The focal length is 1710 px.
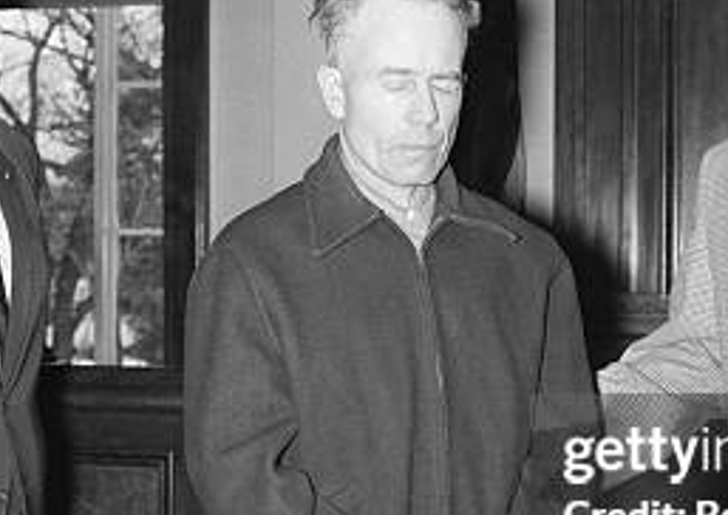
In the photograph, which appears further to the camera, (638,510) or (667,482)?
(667,482)

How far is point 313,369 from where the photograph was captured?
174 cm

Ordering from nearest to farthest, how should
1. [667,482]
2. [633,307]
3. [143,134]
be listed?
[667,482], [633,307], [143,134]

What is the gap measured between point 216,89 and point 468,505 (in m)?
3.16

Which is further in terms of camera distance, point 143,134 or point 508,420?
point 143,134

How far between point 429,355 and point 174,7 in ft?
10.7

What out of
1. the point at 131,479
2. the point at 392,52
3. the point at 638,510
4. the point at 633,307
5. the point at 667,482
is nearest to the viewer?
the point at 392,52

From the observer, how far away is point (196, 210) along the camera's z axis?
15.9ft

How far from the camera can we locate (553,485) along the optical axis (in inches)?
73.6

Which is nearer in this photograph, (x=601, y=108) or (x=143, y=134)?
(x=601, y=108)

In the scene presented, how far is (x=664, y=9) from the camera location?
5.04 meters

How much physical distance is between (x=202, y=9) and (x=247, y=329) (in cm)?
323

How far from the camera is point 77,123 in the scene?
6.88m

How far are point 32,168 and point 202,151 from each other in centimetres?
214

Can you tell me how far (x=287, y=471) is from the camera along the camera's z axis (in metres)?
1.71

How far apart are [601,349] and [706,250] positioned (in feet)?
8.93

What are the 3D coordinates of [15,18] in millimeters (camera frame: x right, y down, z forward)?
(-1411, -969, 6935)

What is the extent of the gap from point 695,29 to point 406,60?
11.4ft

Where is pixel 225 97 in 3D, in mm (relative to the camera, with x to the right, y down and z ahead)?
(-390, -450, 4811)

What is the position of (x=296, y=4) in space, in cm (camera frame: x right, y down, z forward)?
(-19, -70, 474)

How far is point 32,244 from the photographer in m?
2.49

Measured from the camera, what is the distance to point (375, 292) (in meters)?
1.77

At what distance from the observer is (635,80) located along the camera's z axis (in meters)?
5.05
